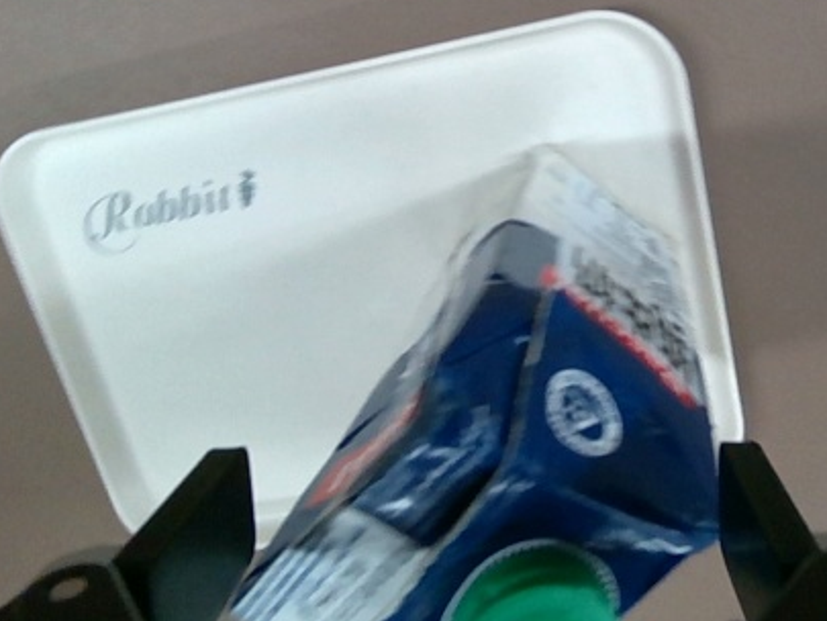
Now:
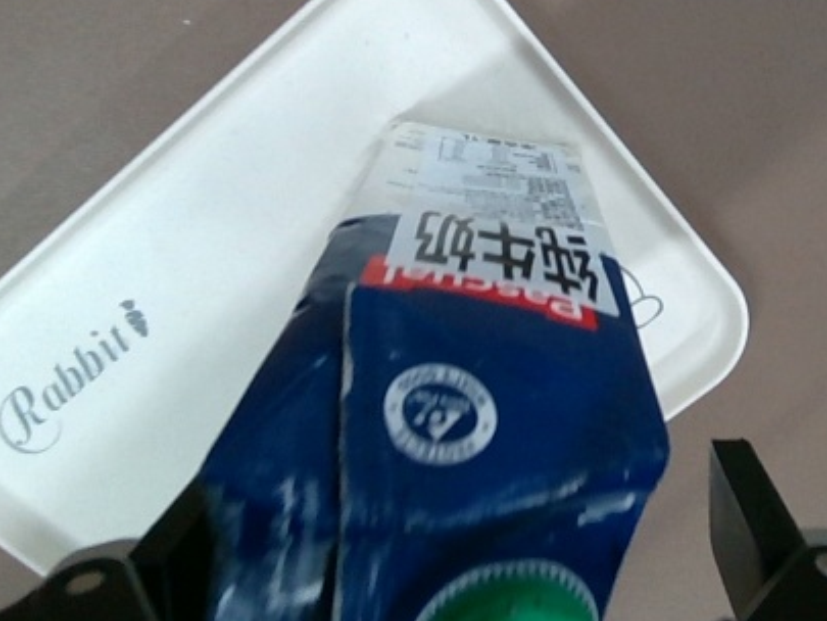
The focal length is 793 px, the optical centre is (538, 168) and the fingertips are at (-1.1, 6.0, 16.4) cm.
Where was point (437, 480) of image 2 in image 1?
[567, 460]
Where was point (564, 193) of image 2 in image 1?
[667, 281]
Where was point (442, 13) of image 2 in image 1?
[631, 82]
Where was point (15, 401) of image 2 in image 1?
[113, 201]
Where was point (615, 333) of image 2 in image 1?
[699, 419]
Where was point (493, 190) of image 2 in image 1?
[616, 251]
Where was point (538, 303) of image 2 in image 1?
[654, 365]
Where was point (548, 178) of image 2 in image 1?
[655, 262]
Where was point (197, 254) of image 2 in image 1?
[326, 164]
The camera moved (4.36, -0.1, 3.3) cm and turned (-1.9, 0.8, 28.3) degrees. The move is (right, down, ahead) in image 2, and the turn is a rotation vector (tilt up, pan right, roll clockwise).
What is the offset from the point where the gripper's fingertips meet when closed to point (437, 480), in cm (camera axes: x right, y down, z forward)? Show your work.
Match in image 1: (567, 460)
Lens distortion: small
With the camera's turn undone = (567, 460) rotated by (1.9, -0.8, -28.3) degrees = (683, 386)
Disparity in x = 683 - 437 = 246 px
Pixels from centre = 683 - 538 = 145 px
Depth = (focal length * move right - pixels from centre * move ahead) / disparity = (793 * 4.36 - 145 * 3.3) / 246 = (3457.48 - 478.5) / 246 = 2978.98 / 246 = 12.1 cm
Right of the camera = (x - centre x) * depth / focal length = (437 - 538) * 12.1 / 793 = -1.5 cm
Down from the camera = (y - centre y) * depth / focal length = (480 - 168) * 12.1 / 793 = 4.8 cm
From the fingertips = (right, down, depth) - fingertips = (-1.5, 4.8, 12.1) - (-1.1, 6.0, 16.4) = (-0.4, -1.2, -4.3) cm
Between the fingers? maybe
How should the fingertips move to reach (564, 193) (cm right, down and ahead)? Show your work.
Match in image 1: (667, 281)
Lens distortion: small
With the camera's turn undone = (667, 281) rotated by (1.9, -0.8, -28.3) degrees = (687, 184)
Disparity in x = 687 - 564 = 123 px
Pixels from centre = 687 - 538 = 149 px
Depth = (focal length * move right - pixels from centre * move ahead) / disparity = (793 * 4.36 - 149 * 3.3) / 123 = (3457.48 - 491.7) / 123 = 2965.78 / 123 = 24.1 cm
Right of the camera = (x - centre x) * depth / focal length = (564 - 538) * 24.1 / 793 = 0.8 cm
Down from the camera = (y - centre y) * depth / focal length = (193 - 168) * 24.1 / 793 = 0.8 cm
From the fingertips = (right, down, depth) - fingertips = (0.8, 0.8, 24.1) - (-1.1, 6.0, 16.4) = (1.9, -5.2, 7.7) cm
Between the fingers? no
